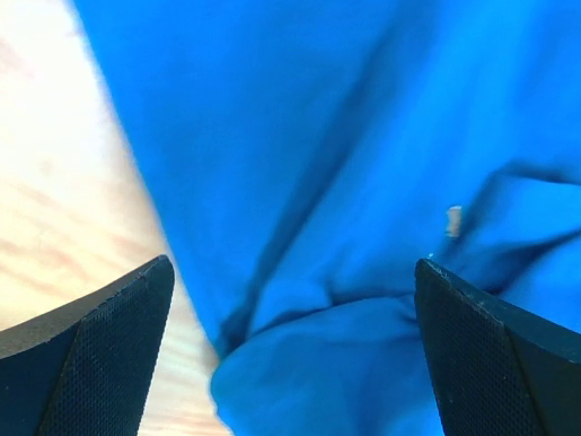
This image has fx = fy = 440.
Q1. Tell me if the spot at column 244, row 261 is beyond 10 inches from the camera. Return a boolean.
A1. False

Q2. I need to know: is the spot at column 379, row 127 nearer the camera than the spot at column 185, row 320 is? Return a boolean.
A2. True

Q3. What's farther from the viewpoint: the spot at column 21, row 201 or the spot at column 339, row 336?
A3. The spot at column 339, row 336.

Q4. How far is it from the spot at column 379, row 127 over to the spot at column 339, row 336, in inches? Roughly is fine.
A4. 4 inches.

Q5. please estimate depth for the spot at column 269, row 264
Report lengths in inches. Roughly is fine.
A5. 8 inches.

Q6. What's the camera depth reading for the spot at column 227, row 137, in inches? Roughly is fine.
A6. 7 inches.

